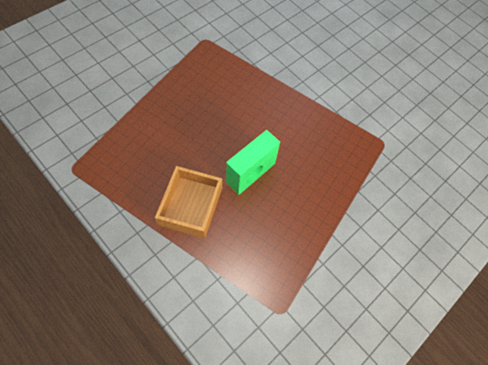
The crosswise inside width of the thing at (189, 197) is 5.4 centimeters.
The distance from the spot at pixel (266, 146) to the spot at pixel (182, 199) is 12.9 centimeters.
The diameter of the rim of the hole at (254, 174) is 3.0 centimeters.
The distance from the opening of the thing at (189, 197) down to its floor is 2.4 centimeters.
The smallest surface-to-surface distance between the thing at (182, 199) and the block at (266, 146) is 0.8 centimeters.
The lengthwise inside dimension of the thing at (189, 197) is 6.5 centimeters.
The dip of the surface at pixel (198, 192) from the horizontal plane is 0 degrees.
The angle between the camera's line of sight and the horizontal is 65 degrees.
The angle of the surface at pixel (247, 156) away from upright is 90 degrees.
